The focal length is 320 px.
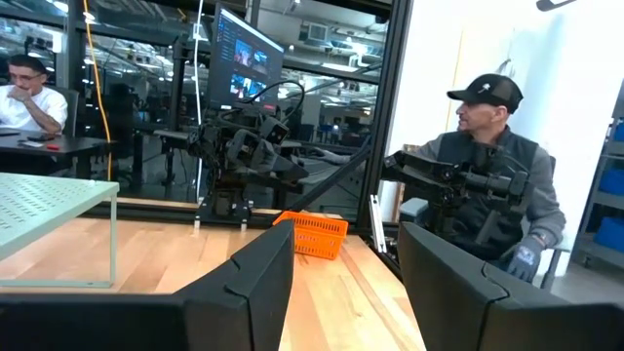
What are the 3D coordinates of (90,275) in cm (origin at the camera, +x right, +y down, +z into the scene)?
(-34.9, 14.8, 48.5)

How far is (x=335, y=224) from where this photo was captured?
675 mm

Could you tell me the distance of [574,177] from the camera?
149.5 centimetres

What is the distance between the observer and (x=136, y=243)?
0.614 meters

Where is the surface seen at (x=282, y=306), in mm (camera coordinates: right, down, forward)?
(-9, 35, 87)

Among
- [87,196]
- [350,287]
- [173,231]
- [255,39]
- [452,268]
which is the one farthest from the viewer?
[255,39]

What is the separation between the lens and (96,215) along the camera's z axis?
732 millimetres

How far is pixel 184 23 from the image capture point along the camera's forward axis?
9.192 ft

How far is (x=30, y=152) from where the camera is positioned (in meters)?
1.389

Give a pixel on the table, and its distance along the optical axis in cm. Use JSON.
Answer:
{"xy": [336, 302], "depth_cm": 47.9}

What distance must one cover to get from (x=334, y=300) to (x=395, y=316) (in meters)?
0.091

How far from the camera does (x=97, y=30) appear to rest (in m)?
2.703

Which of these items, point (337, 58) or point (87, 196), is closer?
point (87, 196)

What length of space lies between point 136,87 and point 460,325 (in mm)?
3218

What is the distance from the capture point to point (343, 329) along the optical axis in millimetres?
419

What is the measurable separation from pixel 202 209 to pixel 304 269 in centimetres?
34.4

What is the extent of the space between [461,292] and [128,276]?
0.553m

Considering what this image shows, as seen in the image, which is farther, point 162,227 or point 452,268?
point 162,227
